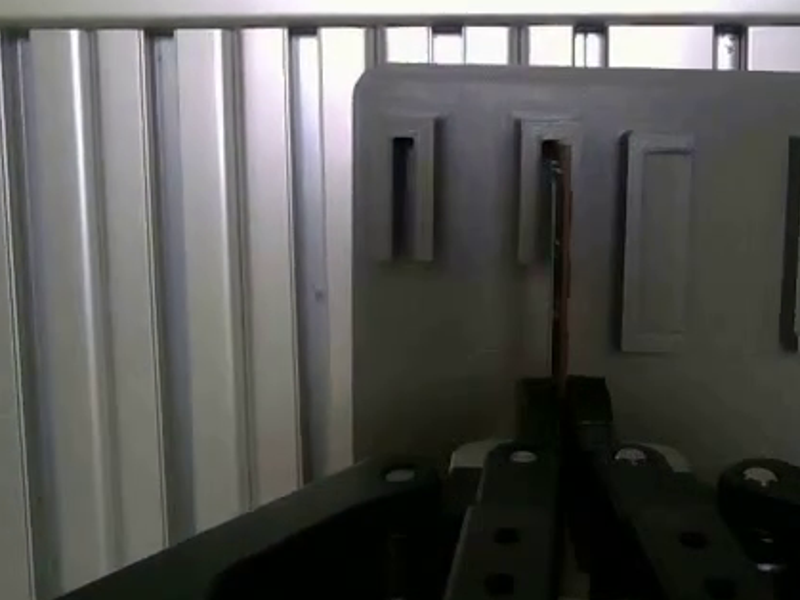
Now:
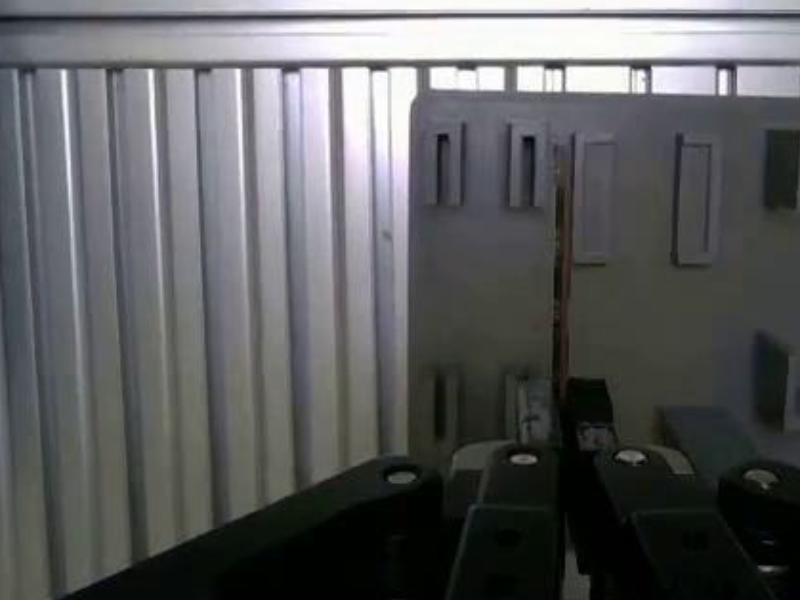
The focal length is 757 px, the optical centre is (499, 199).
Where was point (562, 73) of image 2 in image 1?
[602, 37]
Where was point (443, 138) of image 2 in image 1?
[406, 144]
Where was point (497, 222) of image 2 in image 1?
[496, 282]
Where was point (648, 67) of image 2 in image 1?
[741, 29]
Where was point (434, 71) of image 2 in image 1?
[394, 34]
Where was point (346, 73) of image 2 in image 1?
[249, 37]
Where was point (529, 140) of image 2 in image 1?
[552, 147]
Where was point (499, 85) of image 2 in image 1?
[499, 56]
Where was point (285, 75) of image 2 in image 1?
[151, 41]
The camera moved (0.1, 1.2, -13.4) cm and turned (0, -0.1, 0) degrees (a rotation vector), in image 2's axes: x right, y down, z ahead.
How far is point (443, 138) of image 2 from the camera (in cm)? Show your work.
Same point in image 1: (406, 144)
Lens distortion: small
With the camera's turn undone = (406, 144) rotated by (0, 0.1, 0) degrees = (407, 144)
Shift in x = 407 - 443 = -36 px
Pixels from centre = 407 - 499 = -92 px
Depth = (focal length * move right - pixels from centre * move ahead) / shift = (757 * 0.1 - (-92) * (-13.4)) / (-36) = (75.7 - 1232.8) / (-36) = -1157.1 / (-36) = 32.1 cm
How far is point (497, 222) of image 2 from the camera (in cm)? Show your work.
Same point in image 1: (496, 282)
Lens distortion: small
With the camera's turn undone = (496, 282) rotated by (0, 0.1, 0) degrees = (497, 282)
Shift in y = 282 - 222 = 60 px
Pixels from centre = 282 - 199 = 83 px
Depth = (focal length * move down - pixels from centre * move ahead) / shift = (757 * 1.2 - 83 * (-13.4)) / 60 = (908.4 - (-1112.2)) / 60 = 2020.6 / 60 = 33.7 cm
